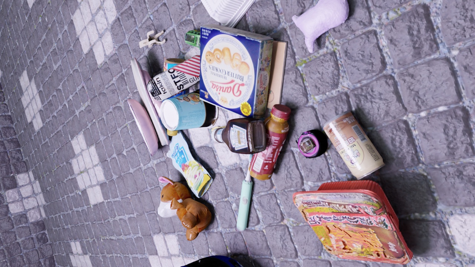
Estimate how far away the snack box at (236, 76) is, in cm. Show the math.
Endpoints: (237, 28), (237, 114)
Physical span ≈ 19.3 cm
Span in pixels = 114 − 28 = 86 px
Focal length ≈ 340 px
Distance from the camera = focal length × physical span ÷ span in pixels = 340 × 19.3 ÷ 86 = 76.3 cm
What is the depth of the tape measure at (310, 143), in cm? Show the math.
Endpoints: (297, 143), (327, 143)
Physical span ≈ 6.2 cm
Span in pixels = 327 − 297 = 30 px
Distance from the camera = focal length × physical span ÷ span in pixels = 340 × 6.2 ÷ 30 = 70.3 cm
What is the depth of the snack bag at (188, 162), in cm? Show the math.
Endpoints: (171, 138), (207, 191)
Physical span ≈ 18.7 cm
Span in pixels = √((207 − 171)² + (191 − 138)²) = 64 px
Distance from the camera = focal length × physical span ÷ span in pixels = 340 × 18.7 ÷ 64 = 99.3 cm
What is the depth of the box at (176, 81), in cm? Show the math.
Endpoints: (149, 92), (200, 66)
Physical span ≈ 14.6 cm
Span in pixels = √((200 − 149)² + (92 − 66)²) = 57 px
Distance from the camera = focal length × physical span ÷ span in pixels = 340 × 14.6 ÷ 57 = 87.1 cm
